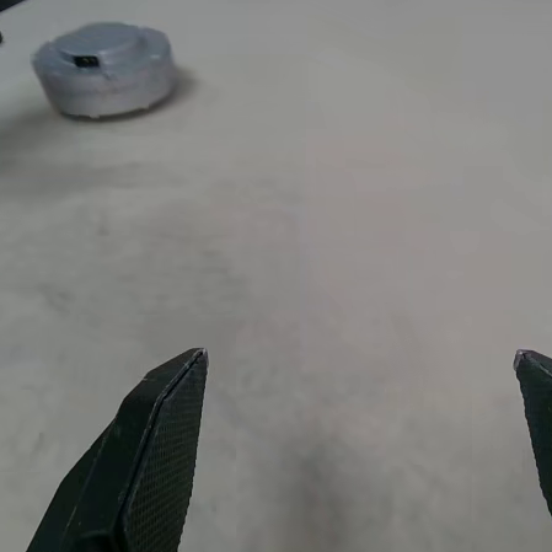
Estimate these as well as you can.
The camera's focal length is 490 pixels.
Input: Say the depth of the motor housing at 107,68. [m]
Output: 0.299 m
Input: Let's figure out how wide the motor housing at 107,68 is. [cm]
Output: 8.4 cm
